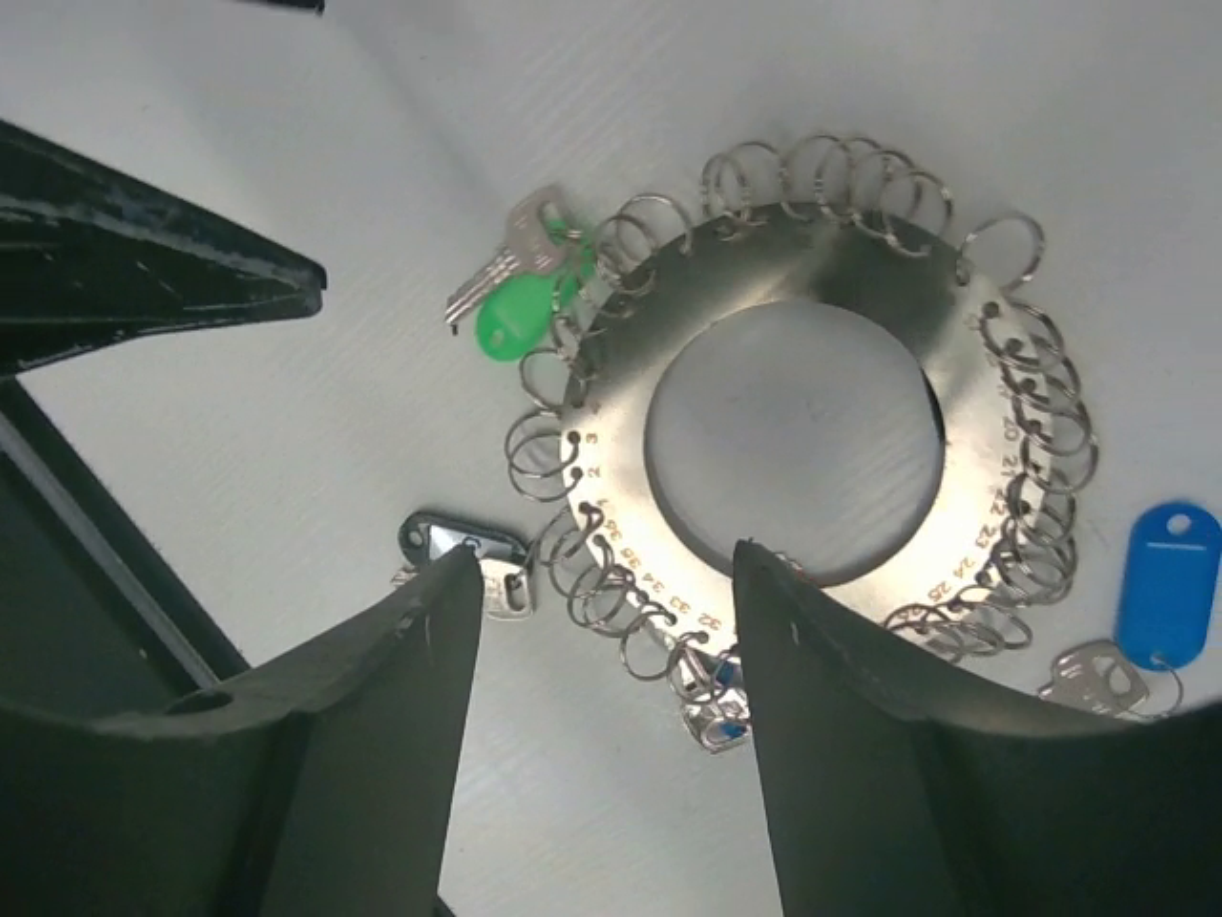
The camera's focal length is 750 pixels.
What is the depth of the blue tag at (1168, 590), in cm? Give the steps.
True size ≈ 4.8 cm
Opposite edges: (1157, 668), (1182, 502)
Size in pixels = √((1182 - 1157)² + (668 - 502)²) = 168 px
Depth = focal length × true size / size in pixels = 750 × 4.8 / 168 = 21.4 cm
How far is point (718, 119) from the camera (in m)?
0.20
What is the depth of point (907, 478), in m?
0.22
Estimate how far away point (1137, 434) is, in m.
0.20
